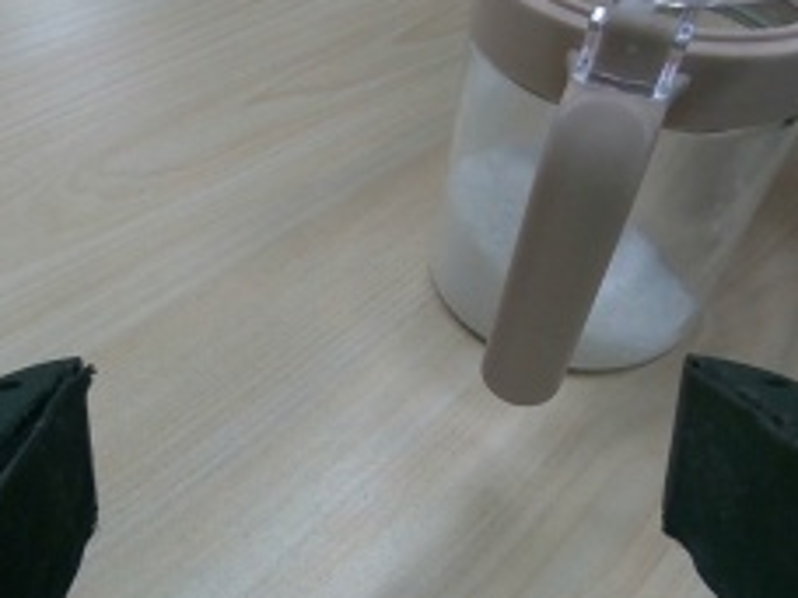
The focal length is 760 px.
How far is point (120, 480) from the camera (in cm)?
17.8
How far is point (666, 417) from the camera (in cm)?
19.8
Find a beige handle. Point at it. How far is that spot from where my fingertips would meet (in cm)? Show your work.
Where the fingertips would meet: at (387, 393), depth ~ 11.4 cm
Beige handle: at (607, 124), depth ~ 13.0 cm
Ahead = object depth - fingertip depth = 13.0 - 11.4 = 1.6 cm
Right of the fingertips ~ 3.9 cm
Down from the fingertips ~ -4.5 cm
Distance = sqrt(ahead**2 + right**2 + down**2) = sqrt(1.6**2 + 3.9**2 + (-4.5)**2) = 6.2 cm
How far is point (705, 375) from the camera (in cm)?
8.8
